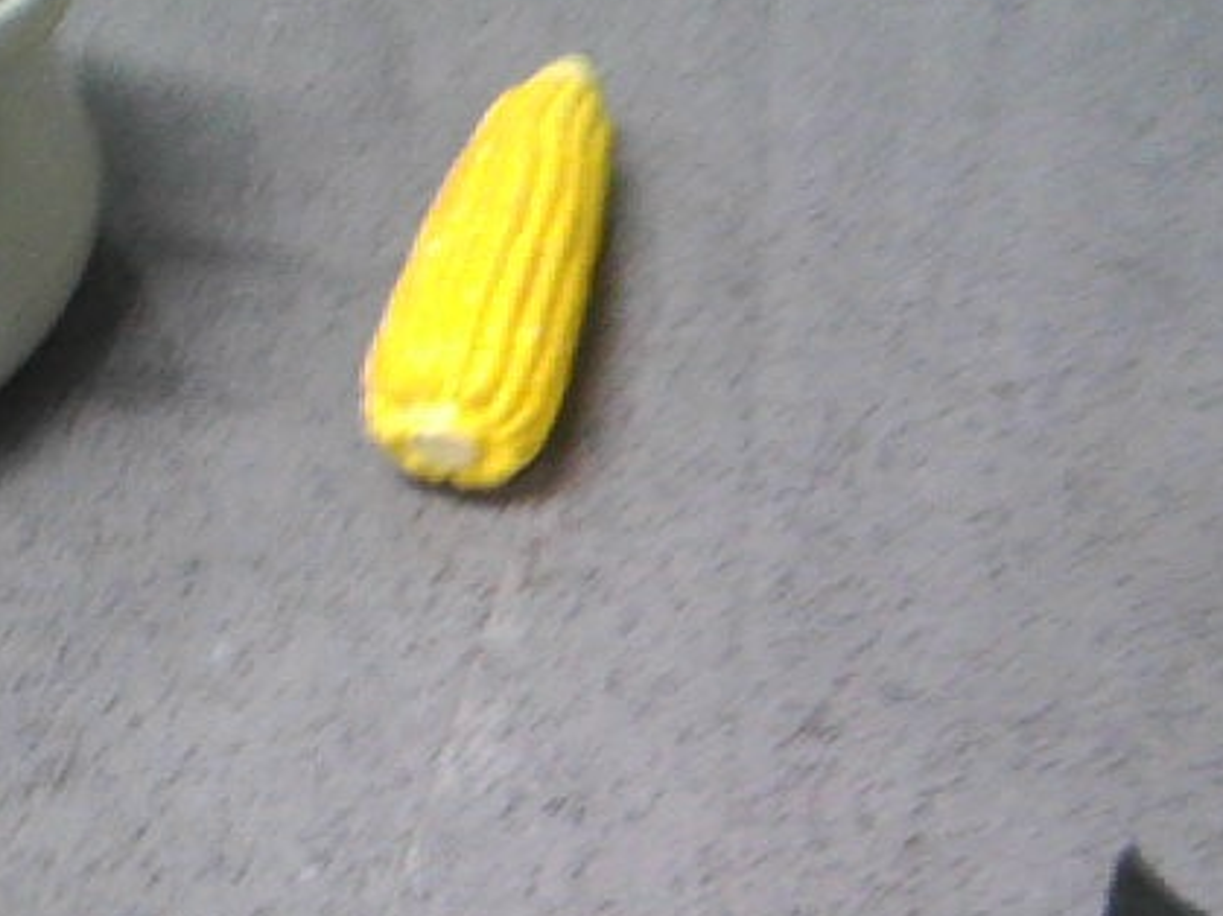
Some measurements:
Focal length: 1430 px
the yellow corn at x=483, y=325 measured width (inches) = 1.9
